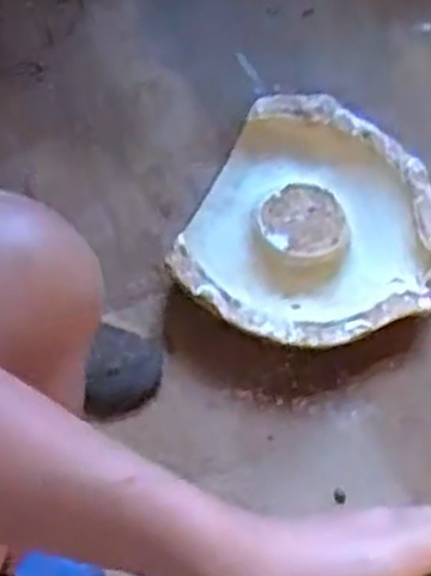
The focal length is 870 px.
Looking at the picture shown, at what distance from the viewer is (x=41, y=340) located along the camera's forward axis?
17.79 inches

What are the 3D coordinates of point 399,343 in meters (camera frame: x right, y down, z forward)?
(0.194, 0.060, 0.948)

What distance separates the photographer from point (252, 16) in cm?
117.7

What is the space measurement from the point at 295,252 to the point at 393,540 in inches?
21.70

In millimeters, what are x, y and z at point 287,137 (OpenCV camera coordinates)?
(79, -166, 1011)

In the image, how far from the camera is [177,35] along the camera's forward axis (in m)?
1.17

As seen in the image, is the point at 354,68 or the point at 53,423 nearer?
the point at 53,423

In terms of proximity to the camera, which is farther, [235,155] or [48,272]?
[235,155]

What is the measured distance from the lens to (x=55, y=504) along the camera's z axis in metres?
0.38

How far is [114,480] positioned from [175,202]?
25.93 inches

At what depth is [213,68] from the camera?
3.743ft

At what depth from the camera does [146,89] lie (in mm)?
1133

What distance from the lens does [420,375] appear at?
0.93m

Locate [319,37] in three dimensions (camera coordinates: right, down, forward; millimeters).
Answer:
(129, -317, 1176)

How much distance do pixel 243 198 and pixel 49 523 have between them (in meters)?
0.66

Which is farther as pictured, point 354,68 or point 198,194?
point 354,68

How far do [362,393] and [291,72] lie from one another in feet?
1.51

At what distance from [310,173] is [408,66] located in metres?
0.26

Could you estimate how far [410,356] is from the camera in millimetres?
939

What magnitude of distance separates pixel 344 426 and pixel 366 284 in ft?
0.52

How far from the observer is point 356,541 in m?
0.39

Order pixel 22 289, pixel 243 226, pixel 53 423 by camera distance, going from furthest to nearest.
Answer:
pixel 243 226 > pixel 22 289 > pixel 53 423

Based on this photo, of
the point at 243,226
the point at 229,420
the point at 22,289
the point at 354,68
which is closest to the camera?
the point at 22,289
